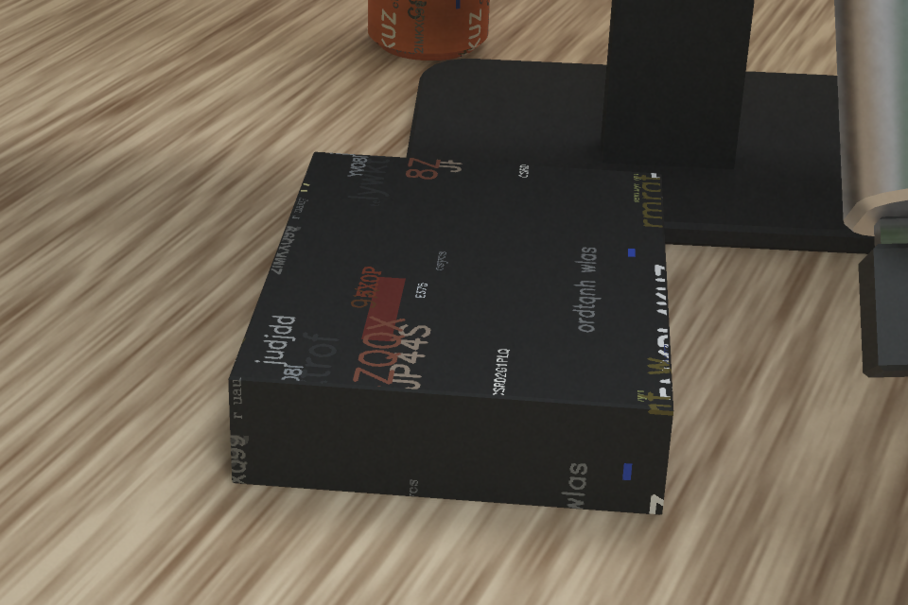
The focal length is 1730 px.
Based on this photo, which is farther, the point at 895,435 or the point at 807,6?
the point at 807,6

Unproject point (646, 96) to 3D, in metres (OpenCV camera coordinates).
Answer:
(0.079, -0.084, 0.711)

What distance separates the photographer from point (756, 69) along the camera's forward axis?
0.853 m

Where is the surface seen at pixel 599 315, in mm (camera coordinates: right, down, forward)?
(46, 4, 554)

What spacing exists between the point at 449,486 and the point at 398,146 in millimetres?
265

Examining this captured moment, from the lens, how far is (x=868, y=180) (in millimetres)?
313

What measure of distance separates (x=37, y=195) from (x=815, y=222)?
313mm

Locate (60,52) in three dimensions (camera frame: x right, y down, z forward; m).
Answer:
(-0.192, -0.122, 0.844)

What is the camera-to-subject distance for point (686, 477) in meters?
0.544

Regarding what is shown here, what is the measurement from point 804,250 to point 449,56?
0.239 metres

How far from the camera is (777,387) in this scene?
1.946 feet

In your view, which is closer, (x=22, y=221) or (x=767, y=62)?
(x=22, y=221)

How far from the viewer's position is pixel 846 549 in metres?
0.514

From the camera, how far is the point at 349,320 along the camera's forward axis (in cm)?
54.6

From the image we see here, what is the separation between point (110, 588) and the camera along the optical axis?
0.488 metres

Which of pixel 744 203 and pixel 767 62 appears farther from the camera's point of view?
pixel 767 62

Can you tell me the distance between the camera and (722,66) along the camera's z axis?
703mm

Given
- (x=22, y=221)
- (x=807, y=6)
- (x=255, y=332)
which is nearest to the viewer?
(x=255, y=332)

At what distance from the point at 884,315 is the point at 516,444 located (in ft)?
0.700

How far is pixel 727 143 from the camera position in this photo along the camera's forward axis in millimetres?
719

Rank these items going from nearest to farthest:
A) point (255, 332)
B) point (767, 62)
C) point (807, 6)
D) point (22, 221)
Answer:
point (255, 332) → point (22, 221) → point (767, 62) → point (807, 6)

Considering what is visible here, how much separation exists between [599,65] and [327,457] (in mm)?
355

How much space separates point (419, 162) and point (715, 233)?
121 mm
